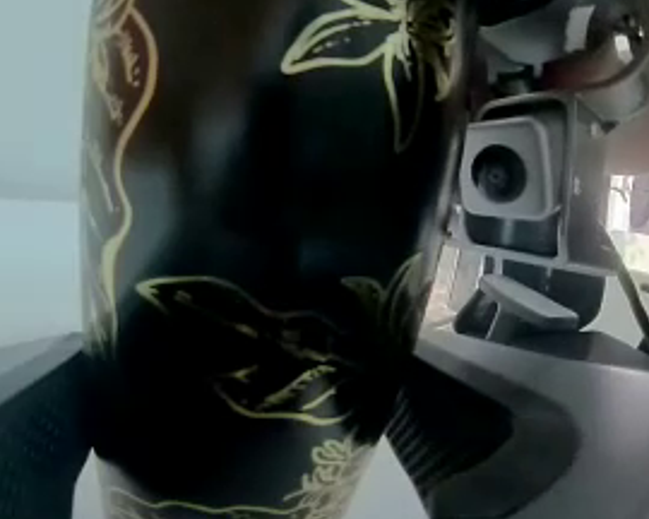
In this image, the depth of pixel (15, 8) is roughly 30.7cm.
Depth-wise, of pixel (551, 186) and pixel (234, 188), the nearer is pixel (234, 188).
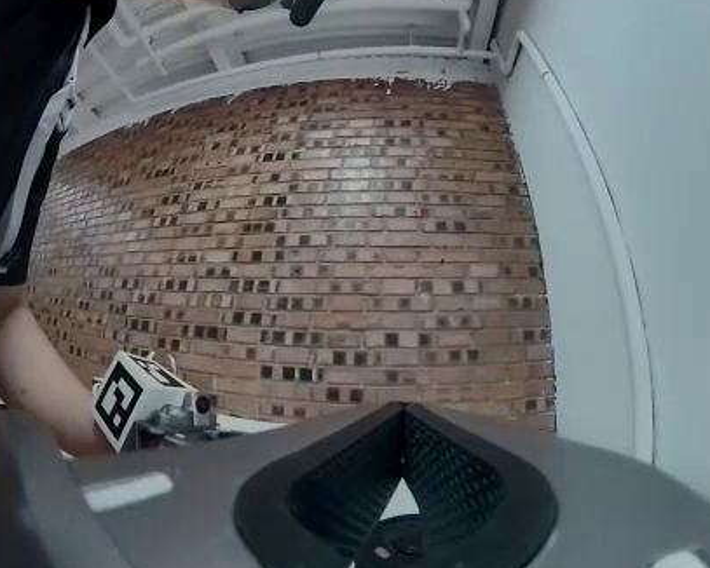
In this image, the depth of pixel (253, 182) is roughly 110.7cm.
Depth-wise, of pixel (574, 126) and pixel (470, 150), the nearer is pixel (574, 126).
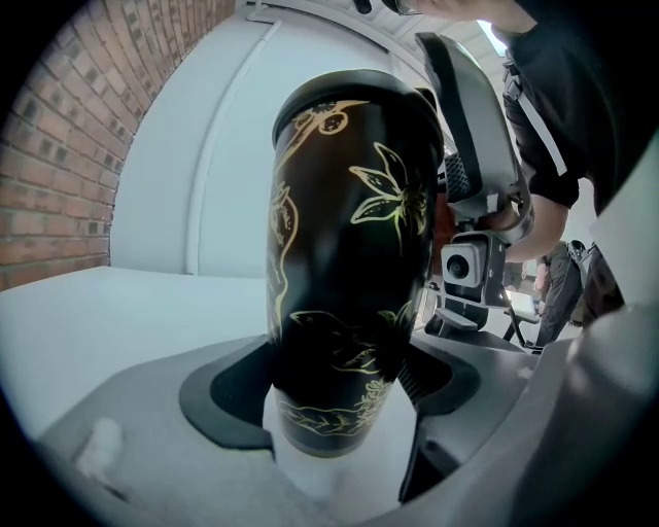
In this image, the depth of the black bottle @ (340, 258) is roughly 6.1cm.
Depth-wise, of pixel (274, 198) and pixel (247, 260), the nearer is pixel (274, 198).
